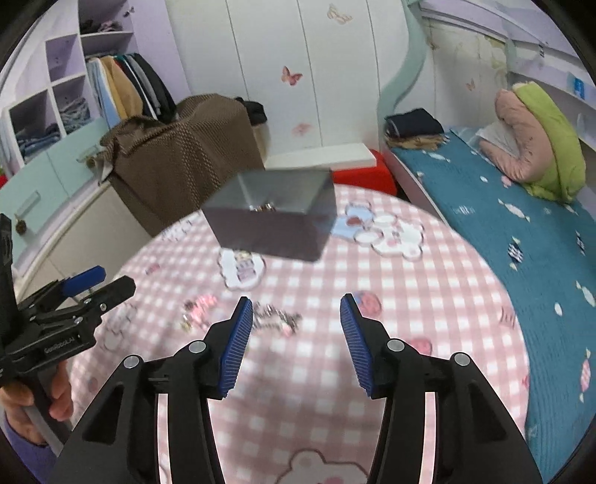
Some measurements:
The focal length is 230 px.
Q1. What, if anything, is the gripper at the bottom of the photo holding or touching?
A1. Nothing; its jaws are open and empty.

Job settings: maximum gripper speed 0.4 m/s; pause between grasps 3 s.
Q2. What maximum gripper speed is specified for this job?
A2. The maximum gripper speed is 0.4 m/s.

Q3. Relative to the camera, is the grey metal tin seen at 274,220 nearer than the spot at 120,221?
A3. Yes

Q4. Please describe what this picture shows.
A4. The picture shows a bedroom seen from a gripper's camera, with a grey box and small trinkets on a table covered by a pink checked cloth, a bed with blue-green bedding to the right, shelves of clothes to the left, and a second gripper held by a hand at the left edge.

